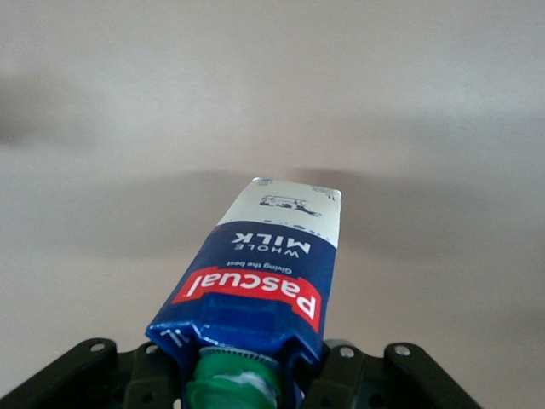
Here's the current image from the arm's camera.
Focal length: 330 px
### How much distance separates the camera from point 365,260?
Somewhere near 40.9 centimetres.

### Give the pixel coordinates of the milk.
265,273

